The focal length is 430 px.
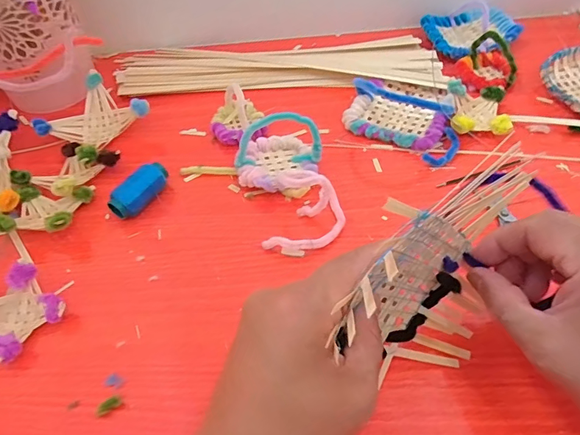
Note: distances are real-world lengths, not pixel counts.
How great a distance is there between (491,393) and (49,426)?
0.27m

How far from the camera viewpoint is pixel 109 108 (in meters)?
0.44

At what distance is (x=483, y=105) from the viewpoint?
418 mm

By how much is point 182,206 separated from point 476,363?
0.25 metres

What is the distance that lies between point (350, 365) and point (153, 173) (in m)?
0.25

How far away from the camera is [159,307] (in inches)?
12.37

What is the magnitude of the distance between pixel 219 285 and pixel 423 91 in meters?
0.29

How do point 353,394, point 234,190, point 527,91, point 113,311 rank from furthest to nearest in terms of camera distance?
point 527,91 → point 234,190 → point 113,311 → point 353,394

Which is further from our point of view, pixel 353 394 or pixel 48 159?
pixel 48 159

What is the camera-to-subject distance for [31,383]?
0.29 m

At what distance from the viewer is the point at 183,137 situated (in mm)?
432

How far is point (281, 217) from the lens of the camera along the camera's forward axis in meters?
0.36

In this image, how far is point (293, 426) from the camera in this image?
172 millimetres

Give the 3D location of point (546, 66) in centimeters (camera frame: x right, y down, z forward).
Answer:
(25.8, -15.2, 43.8)

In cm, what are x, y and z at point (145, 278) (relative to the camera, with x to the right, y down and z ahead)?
(-11.0, 4.7, 33.1)

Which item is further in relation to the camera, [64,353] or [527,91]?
[527,91]

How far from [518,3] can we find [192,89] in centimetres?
44.4

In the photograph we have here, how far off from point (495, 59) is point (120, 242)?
0.42 metres

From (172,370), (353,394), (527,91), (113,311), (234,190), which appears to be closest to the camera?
(353,394)

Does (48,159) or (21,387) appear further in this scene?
(48,159)

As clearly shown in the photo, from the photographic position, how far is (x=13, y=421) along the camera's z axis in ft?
0.90

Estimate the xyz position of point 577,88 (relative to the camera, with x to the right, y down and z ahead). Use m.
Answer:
(0.291, -0.131, 0.440)

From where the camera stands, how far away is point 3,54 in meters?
0.41
